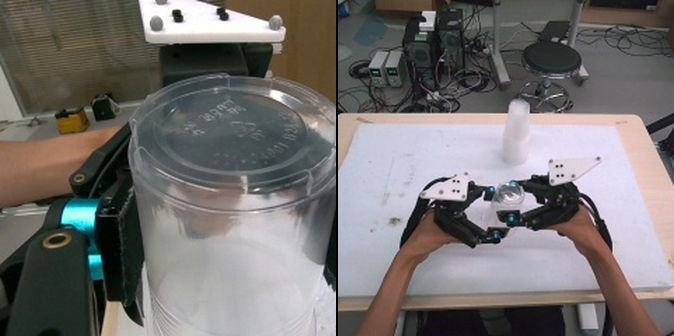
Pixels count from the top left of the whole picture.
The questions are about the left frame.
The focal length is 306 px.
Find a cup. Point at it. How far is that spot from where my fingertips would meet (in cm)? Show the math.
Where the fingertips would meet: pixel (219, 185), depth ≈ 11.2 cm
Cup: pixel (235, 210), depth ≈ 6.7 cm
Forward = object depth - fingertip depth = 6.7 - 11.2 = -4.5 cm
Right of the fingertips ≈ 0.0 cm
Down from the fingertips ≈ 0.3 cm
Total distance = √(forward² + right² + down²) = √((-4.5)² + 0.0² + 0.3²) = 4.5 cm
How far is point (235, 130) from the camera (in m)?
0.08
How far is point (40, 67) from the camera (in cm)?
233.9
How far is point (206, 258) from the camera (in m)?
0.07
